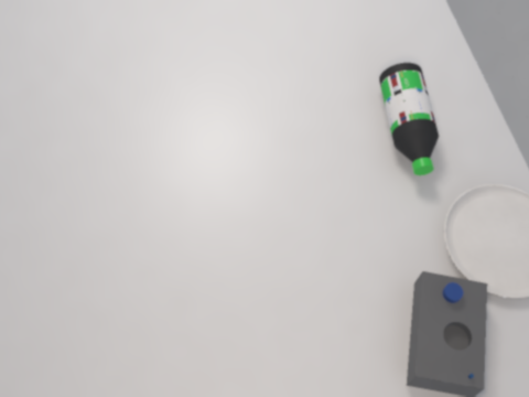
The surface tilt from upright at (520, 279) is 90°.
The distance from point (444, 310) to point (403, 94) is 13.1 inches.
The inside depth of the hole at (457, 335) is 0.6 inches.
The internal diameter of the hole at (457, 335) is 1.5 inches.
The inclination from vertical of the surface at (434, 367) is 90°.
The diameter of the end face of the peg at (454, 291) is 1.0 inches.
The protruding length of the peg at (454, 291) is 0.4 inches.
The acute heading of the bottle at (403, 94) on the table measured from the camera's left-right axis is 83°.
